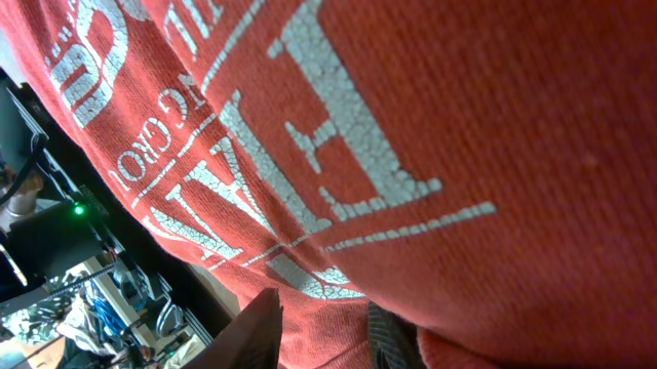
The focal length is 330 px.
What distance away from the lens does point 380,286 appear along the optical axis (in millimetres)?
71

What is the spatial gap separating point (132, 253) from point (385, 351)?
0.967 feet

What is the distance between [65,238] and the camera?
0.303m

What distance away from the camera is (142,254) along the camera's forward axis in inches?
11.92

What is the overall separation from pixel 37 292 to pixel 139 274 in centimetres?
8.4

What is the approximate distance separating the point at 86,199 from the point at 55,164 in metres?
0.056

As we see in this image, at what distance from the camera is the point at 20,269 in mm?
280

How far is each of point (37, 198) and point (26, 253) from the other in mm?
81

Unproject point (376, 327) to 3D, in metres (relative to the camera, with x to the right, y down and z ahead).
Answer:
(0.013, 0.037, 0.085)

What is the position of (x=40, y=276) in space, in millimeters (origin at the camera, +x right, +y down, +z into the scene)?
(-253, 83, 293)

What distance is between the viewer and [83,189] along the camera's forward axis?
1.047 ft

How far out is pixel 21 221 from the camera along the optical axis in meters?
0.299

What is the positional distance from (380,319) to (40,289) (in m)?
0.344

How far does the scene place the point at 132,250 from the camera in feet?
0.989

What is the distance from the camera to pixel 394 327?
0.069 m

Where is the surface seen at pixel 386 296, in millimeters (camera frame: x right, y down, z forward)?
(13, 25, 72)

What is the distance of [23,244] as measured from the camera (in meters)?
0.288
